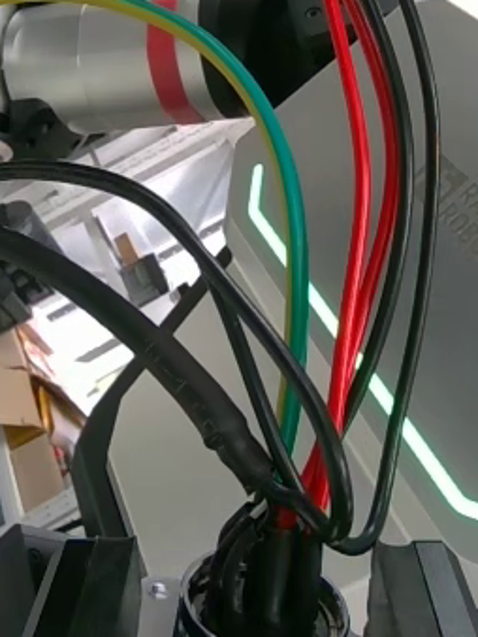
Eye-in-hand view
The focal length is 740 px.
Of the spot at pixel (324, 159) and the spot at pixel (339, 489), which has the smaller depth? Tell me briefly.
It looks like the spot at pixel (339, 489) is nearer.
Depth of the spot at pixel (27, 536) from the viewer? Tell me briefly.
336 millimeters.
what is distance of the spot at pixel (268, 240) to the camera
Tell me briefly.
Approximately 295 millimeters.
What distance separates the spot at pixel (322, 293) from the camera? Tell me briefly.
Roughly 263 millimeters.
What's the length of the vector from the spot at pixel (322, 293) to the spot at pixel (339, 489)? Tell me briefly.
Around 163 millimeters, point to point.
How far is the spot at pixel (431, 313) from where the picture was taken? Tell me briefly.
It's about 230 millimeters away.
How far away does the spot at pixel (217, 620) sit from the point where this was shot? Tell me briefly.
102 millimeters.
